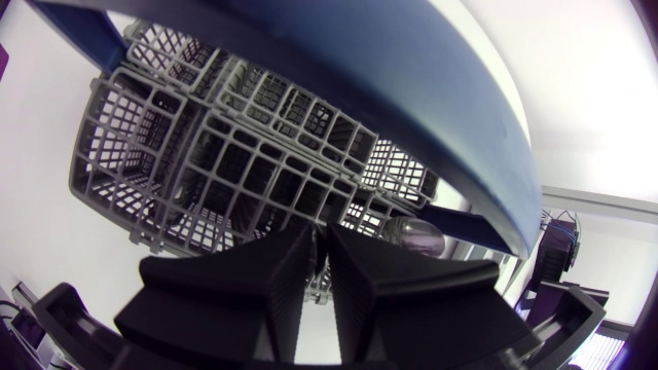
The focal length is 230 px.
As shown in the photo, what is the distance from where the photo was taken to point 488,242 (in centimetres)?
8.7

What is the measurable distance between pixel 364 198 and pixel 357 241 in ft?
0.21

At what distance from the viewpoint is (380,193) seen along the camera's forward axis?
5.42 inches

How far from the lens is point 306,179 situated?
0.12m

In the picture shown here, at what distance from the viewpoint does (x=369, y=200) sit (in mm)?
132

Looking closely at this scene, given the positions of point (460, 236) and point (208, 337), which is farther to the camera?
point (460, 236)

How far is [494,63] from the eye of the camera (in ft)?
1.35

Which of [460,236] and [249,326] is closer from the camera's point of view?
[249,326]

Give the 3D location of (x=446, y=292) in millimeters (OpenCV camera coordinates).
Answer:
(26, 26, 38)

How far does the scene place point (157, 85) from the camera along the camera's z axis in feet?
0.28

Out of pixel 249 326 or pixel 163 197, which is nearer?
pixel 249 326

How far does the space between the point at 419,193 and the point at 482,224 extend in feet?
0.19

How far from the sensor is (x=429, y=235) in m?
0.12

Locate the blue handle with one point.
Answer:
[412, 113]

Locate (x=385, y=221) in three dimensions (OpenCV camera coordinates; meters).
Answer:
(0.040, 0.033, 0.136)

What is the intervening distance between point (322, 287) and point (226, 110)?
11.4cm

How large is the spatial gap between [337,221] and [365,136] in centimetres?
5.3

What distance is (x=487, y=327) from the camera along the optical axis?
0.03 metres
